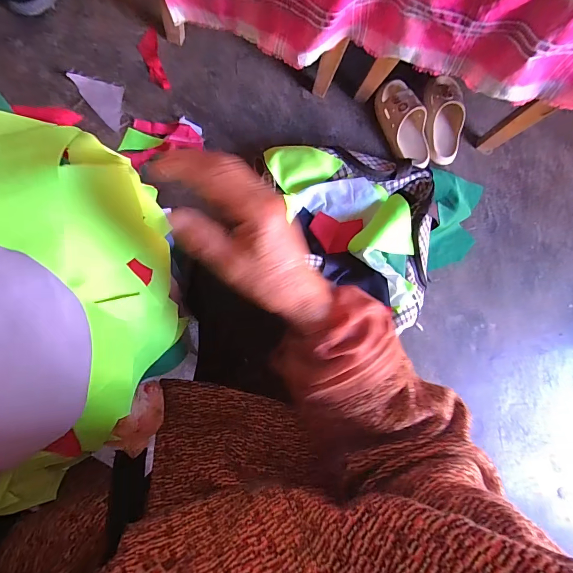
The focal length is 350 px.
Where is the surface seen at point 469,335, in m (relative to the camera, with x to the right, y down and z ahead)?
(0.452, 0.120, 0.868)

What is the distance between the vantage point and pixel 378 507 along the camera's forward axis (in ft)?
0.653

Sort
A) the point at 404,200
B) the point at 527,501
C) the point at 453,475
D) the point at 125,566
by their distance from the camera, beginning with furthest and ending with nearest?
the point at 527,501
the point at 404,200
the point at 453,475
the point at 125,566

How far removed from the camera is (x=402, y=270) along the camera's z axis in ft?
2.576

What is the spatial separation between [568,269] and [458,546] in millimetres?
1010

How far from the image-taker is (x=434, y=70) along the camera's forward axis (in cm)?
57.2

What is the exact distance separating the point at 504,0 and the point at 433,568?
1.957 feet

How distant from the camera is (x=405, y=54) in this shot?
0.567m

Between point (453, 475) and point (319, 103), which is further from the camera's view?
point (319, 103)

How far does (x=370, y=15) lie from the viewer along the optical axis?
1.810 feet

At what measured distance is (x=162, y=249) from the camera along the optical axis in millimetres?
316

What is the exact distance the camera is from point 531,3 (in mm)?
438

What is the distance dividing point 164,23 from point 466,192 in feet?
2.632

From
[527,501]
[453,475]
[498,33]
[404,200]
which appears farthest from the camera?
[527,501]

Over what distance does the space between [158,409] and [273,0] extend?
2.139 feet

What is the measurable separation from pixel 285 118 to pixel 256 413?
0.721 m

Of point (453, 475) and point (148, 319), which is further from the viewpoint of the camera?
point (148, 319)

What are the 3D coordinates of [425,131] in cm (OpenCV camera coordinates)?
(33.7, -37.7, 85.6)

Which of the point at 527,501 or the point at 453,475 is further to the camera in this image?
the point at 527,501

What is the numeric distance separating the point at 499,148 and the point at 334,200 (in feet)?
1.633

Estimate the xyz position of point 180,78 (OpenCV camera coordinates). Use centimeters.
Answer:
(-24.2, -47.4, 80.1)

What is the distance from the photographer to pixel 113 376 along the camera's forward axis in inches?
10.91

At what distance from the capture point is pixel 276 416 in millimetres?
336
